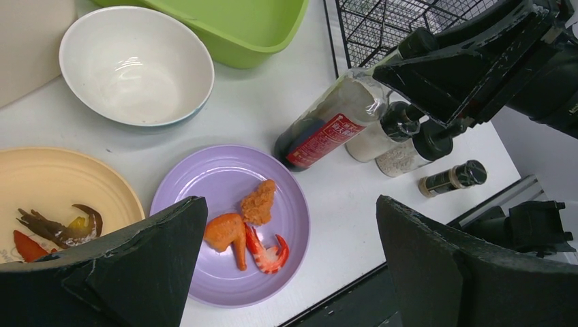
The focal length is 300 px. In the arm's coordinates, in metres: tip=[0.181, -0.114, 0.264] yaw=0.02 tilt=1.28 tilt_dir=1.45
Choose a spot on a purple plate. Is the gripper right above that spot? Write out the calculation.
Purple plate: pixel (219, 174)
Where the gripper would land: (205, 249)
Error right in the picture ≈ 0.006 m
Error up in the picture ≈ 0.096 m
Picture right, in the arm's axes = (cos(yaw), sin(yaw)) = (cos(0.02), sin(0.02)) = (1.000, 0.020)
Picture up, in the arm's axes = (-sin(yaw), cos(yaw)) = (-0.020, 1.000)
Move = error right · picture right + error up · picture up = 0.006 · (1.000, 0.020) + 0.096 · (-0.020, 1.000) = (0.004, 0.096) m
Goal = tip + move = (0.181, -0.114) + (0.004, 0.096) = (0.185, -0.018) m
Distance to move = √(0.004² + 0.096²) = 0.096 m
Lined up (within 0.02 m)? 0.096 ≥ 0.02, so no
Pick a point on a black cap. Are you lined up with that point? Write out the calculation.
Black cap: pixel (434, 148)
Where the gripper would land: (205, 249)
Error right in the picture ≈ 0.295 m
Error up in the picture ≈ 0.148 m
Picture right, in the arm's axes = (cos(yaw), sin(yaw)) = (cos(0.02), sin(0.02)) = (1.000, 0.020)
Picture up, in the arm's axes = (-sin(yaw), cos(yaw)) = (-0.020, 1.000)
Move = error right · picture right + error up · picture up = 0.295 · (1.000, 0.020) + 0.148 · (-0.020, 1.000) = (0.292, 0.154) m
Goal = tip + move = (0.181, -0.114) + (0.292, 0.154) = (0.473, 0.040) m
Distance to move = √(0.292² + 0.154²) = 0.330 m
Lined up (within 0.02 m)? 0.330 ≥ 0.02, so no
